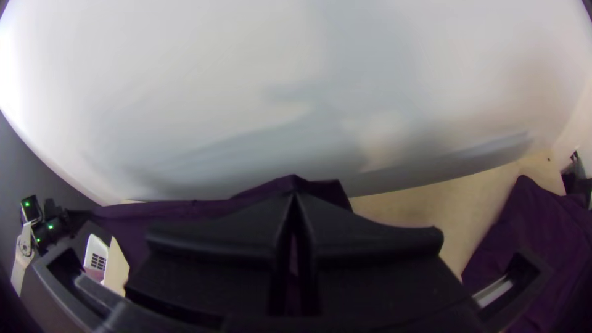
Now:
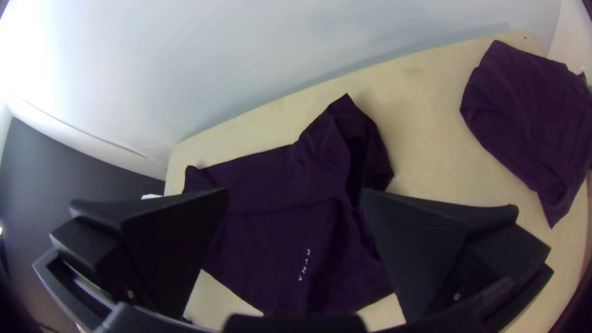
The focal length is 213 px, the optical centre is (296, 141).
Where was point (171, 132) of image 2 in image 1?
[120, 189]
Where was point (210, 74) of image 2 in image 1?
[157, 157]
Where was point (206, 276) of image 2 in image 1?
out of view
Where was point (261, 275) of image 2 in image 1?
out of view
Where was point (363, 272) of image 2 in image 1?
out of view
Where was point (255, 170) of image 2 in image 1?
hidden
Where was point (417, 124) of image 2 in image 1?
hidden
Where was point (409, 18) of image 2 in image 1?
[422, 137]
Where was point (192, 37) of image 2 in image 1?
[134, 111]
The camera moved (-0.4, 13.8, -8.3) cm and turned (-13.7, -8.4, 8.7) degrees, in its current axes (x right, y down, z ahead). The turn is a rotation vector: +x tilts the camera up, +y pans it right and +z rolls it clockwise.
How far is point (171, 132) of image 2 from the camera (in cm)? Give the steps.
Same point in image 1: (120, 189)
Lens distortion: too large to triangulate
Estimated depth ~ 71.1 cm
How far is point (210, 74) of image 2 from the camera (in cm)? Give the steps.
Same point in image 1: (157, 157)
Lens distortion: too large to triangulate
Estimated depth ~ 45.9 cm
